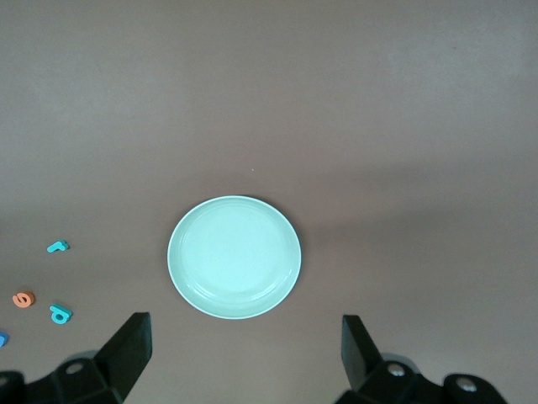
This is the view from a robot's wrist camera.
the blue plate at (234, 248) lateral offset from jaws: Left by 0.04 m
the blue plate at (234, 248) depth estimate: 0.50 m
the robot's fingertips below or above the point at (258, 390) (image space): Above
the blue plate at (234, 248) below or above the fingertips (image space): Above
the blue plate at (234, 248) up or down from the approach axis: Down
